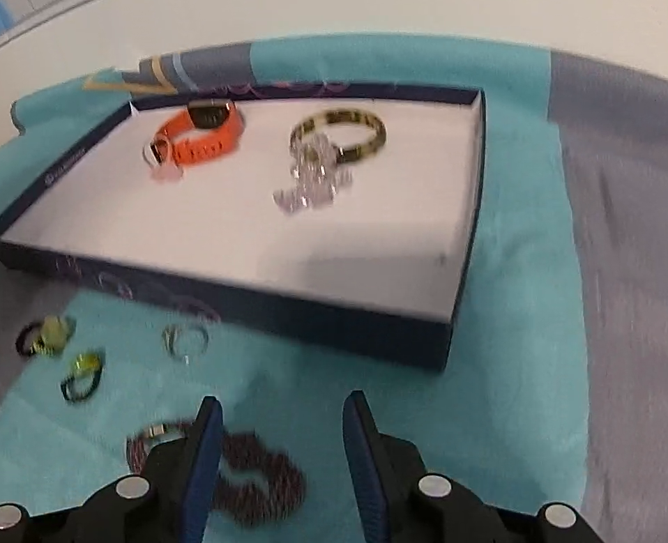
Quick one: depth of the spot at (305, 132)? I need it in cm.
28.3

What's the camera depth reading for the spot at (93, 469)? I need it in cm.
13.6

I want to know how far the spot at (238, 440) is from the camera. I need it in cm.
14.2

